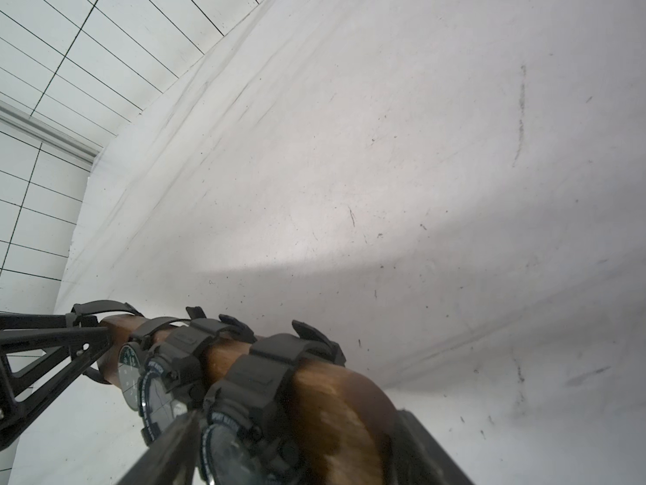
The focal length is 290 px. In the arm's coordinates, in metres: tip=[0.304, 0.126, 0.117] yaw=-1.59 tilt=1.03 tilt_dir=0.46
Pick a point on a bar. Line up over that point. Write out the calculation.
Bar: pixel (339, 431)
Spot straight below the gripper: (311, 426)
Error right in the image ≈ 0.011 m
Error up in the image ≈ -0.001 m
Image right, in the arm's axes = (cos(yaw), sin(yaw)) = (cos(-1.59), sin(-1.59)) = (-0.019, -1.000)
Image up, in the arm's axes = (-sin(yaw), cos(yaw)) = (1.000, -0.019)
Move = error right * image right + error up * image up = 0.011 * (-0.019, -1.000) + (-0.001) * (1.000, -0.019) = (-0.001, -0.011) m
Target = tip + move = (0.304, 0.126) + (-0.001, -0.011) = (0.303, 0.115) m
Length of the move = sqrt((-0.001)^2 + (-0.011)^2) = 0.011 m
Lined up to begin with (within 0.02 m)? 0.011 < 0.02, so yes
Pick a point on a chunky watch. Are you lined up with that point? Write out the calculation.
Chunky watch: pixel (245, 452)
Spot straight below the gripper: (311, 426)
Error right in the image ≈ -0.020 m
Error up in the image ≈ -0.007 m
Image right, in the arm's axes = (cos(yaw), sin(yaw)) = (cos(-1.59), sin(-1.59)) = (-0.019, -1.000)
Image up, in the arm's axes = (-sin(yaw), cos(yaw)) = (1.000, -0.019)
Move = error right * image right + error up * image up = -0.020 * (-0.019, -1.000) + (-0.007) * (1.000, -0.019) = (-0.007, 0.020) m
Target = tip + move = (0.304, 0.126) + (-0.007, 0.020) = (0.297, 0.146) m
Length of the move = sqrt((-0.007)^2 + 0.020^2) = 0.021 m
Lined up (within 0.02 m)? 0.021 >= 0.02, so no
